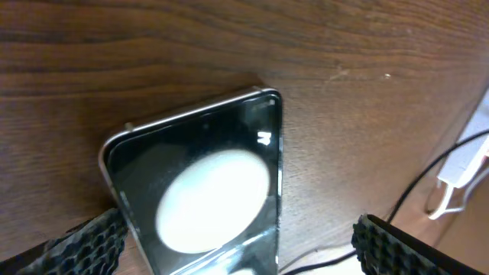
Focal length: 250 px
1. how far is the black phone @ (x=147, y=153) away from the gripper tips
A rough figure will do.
4 cm
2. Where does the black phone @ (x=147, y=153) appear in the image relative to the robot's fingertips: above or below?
above
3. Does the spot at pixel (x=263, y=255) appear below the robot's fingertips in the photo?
yes
